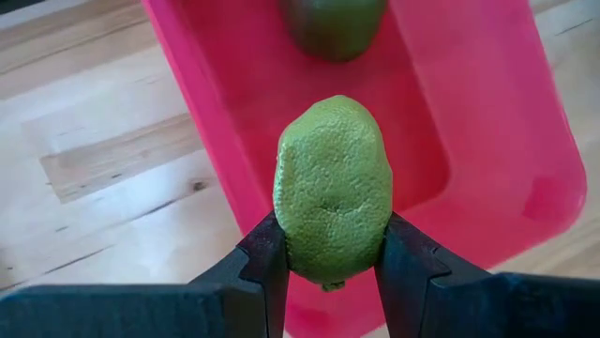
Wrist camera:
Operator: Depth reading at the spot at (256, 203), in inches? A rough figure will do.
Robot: 6
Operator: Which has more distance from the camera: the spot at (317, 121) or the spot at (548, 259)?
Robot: spot at (548, 259)
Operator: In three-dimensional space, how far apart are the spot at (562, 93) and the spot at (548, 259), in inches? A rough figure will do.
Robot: 4
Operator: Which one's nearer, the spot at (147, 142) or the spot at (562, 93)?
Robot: spot at (147, 142)
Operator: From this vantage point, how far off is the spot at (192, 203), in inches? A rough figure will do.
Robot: 6
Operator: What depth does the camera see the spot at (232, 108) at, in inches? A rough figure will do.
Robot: 6
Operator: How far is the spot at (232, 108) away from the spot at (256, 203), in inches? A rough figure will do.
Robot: 2
